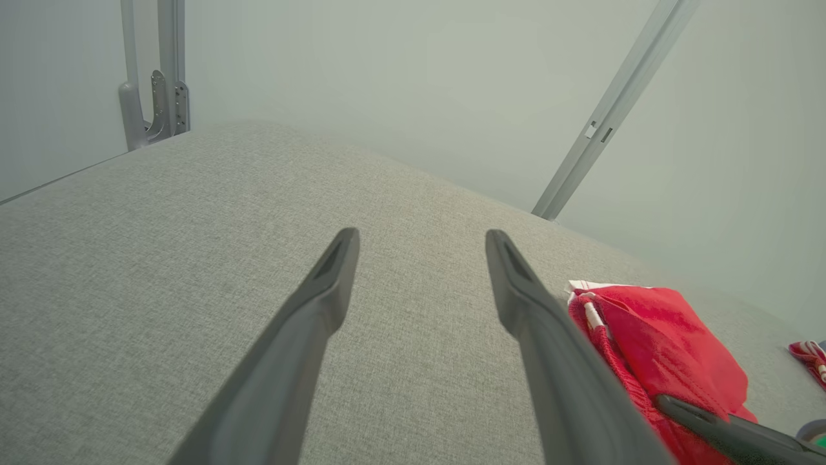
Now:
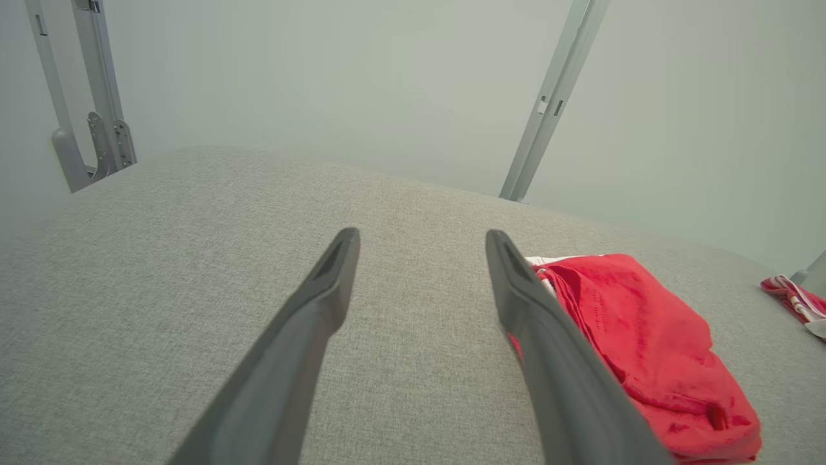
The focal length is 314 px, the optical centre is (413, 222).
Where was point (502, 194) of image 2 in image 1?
[535, 210]
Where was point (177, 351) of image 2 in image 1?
[239, 312]
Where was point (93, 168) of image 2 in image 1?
[149, 123]
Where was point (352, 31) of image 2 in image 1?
[416, 30]
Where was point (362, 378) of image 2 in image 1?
[404, 367]
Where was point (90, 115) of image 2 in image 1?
[154, 72]
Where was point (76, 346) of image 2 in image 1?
[148, 292]
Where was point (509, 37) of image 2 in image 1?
[571, 58]
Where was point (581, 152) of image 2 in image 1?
[622, 183]
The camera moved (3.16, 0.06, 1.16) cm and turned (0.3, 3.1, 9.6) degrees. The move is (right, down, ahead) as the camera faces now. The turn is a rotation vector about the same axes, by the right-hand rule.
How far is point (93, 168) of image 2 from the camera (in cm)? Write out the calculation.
Same point in image 1: (149, 123)
Lens distortion: too large to triangulate
Depth ~ 77.7 cm
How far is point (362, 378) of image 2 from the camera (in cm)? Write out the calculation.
Same point in image 1: (404, 367)
Lens distortion: small
With the camera's turn undone = (404, 367) rotated by (-0.3, -3.1, -9.6) degrees = (412, 370)
Disparity in x = 412 - 362 = 50 px
Pixels from centre = 412 - 413 = -1 px
Depth = (focal length * move right - pixels from centre * move ahead) / disparity = (314 * 3.16 - (-1) * 1.16) / 50 = (992.24 - (-1.16)) / 50 = 993.4 / 50 = 19.9 cm
